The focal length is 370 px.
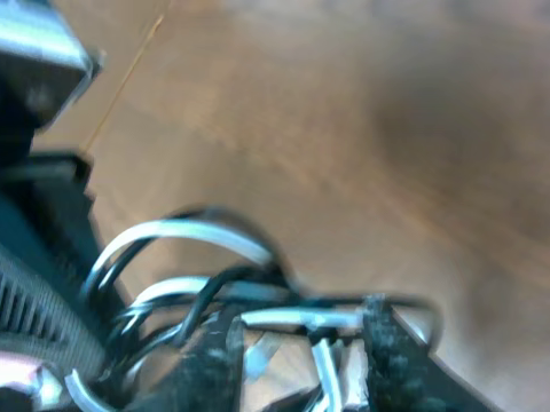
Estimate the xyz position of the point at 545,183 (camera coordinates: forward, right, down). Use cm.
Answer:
(27.9, 21.4, -1.8)

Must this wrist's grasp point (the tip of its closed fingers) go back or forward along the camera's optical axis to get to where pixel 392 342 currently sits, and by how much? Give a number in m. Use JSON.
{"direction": "back", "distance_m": 0.019}

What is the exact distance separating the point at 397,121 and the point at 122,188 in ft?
1.786

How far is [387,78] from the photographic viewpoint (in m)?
0.410

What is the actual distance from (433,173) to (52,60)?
30.9 cm

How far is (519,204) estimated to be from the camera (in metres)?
0.286

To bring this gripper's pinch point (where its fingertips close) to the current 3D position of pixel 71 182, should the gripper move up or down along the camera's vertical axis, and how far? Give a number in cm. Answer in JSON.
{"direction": "up", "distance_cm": 4.6}

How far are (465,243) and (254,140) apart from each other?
1.030 ft

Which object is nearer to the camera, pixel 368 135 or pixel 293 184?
pixel 368 135

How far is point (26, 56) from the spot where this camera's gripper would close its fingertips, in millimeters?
123

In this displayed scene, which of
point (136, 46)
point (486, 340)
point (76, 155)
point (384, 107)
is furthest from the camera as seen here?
point (136, 46)

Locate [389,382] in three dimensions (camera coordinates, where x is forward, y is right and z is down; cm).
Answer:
(6.3, 2.0, 3.1)

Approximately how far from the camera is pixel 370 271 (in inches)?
13.73

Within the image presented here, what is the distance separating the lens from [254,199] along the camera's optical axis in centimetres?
48.2

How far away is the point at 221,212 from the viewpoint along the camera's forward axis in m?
0.515

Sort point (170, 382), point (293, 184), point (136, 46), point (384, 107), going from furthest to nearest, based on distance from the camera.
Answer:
point (136, 46)
point (293, 184)
point (384, 107)
point (170, 382)

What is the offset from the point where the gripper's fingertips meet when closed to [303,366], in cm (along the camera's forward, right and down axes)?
(26.7, 2.3, 12.3)

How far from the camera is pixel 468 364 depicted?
274 mm

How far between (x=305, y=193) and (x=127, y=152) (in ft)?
1.552

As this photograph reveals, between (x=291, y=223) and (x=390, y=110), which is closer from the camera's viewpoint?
(x=390, y=110)

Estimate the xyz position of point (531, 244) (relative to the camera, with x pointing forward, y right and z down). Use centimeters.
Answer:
(27.2, 19.6, 2.9)

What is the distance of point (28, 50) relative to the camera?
12.4 cm

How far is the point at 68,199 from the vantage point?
169mm

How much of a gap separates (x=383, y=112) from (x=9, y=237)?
0.358 m

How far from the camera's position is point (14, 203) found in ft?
0.497

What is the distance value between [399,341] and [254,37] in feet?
2.029
